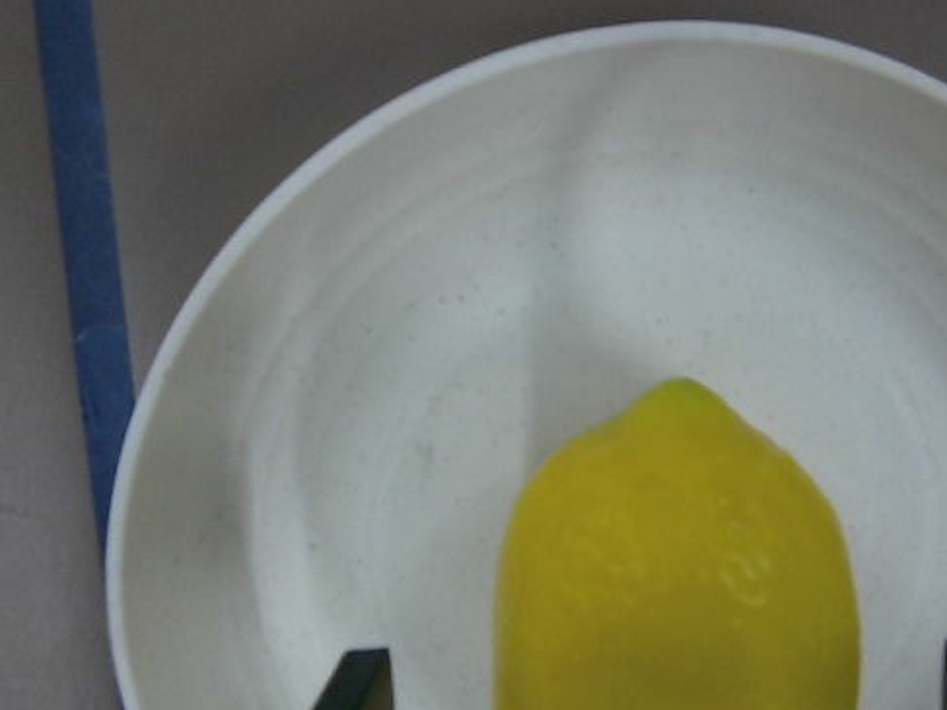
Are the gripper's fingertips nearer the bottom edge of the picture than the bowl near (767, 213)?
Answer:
yes
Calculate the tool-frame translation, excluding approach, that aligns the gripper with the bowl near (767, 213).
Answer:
0.021 metres to the right / 0.080 metres up
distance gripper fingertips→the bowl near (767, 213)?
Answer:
0.085 metres
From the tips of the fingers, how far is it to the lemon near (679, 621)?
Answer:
0.036 metres
